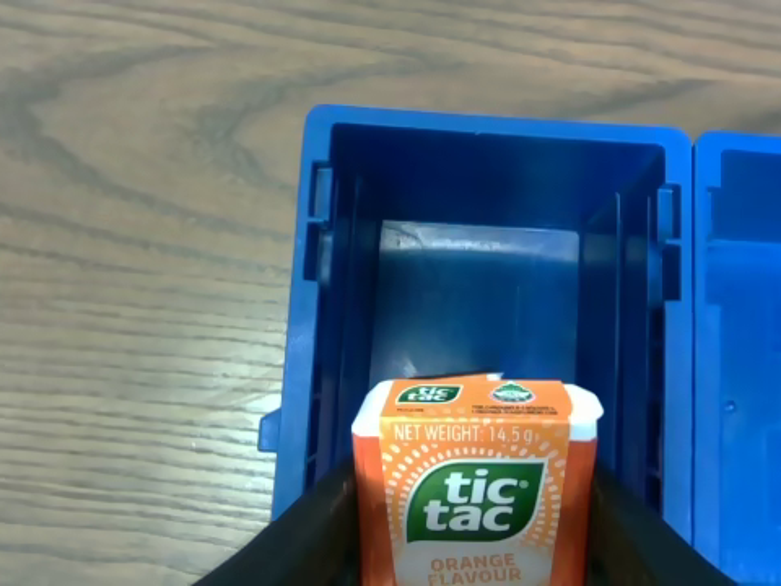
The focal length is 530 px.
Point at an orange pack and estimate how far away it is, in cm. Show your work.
Location: (475, 445)
Edge pixels: (358, 480), (591, 480)
Size in the image = 591 − 358 = 233 px
Physical size ≈ 3.4 cm
Depth = focal length × physical size / size in the image = 530 × 3.4 / 233 = 7.7 cm
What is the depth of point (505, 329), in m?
0.202
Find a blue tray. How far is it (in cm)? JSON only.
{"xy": [754, 295], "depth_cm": 20.6}
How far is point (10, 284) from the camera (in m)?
0.203
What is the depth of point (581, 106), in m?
0.216
